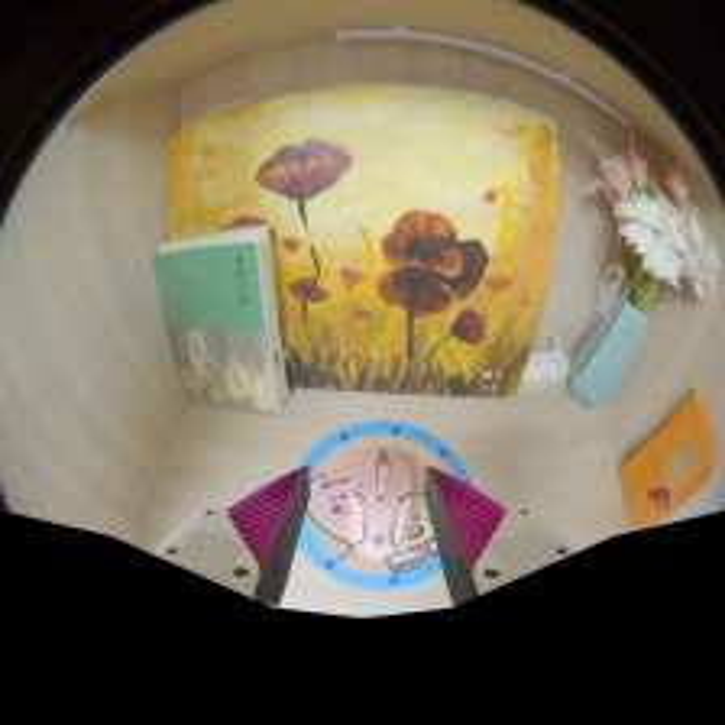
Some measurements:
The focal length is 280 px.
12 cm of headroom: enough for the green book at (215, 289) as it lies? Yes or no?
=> No.
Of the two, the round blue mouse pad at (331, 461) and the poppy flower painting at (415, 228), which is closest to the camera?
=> The poppy flower painting.
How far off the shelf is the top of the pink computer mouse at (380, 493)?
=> 4.2 cm.
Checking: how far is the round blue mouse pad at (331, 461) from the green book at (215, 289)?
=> 24.9 cm.
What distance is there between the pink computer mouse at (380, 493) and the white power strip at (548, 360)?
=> 35.9 cm.
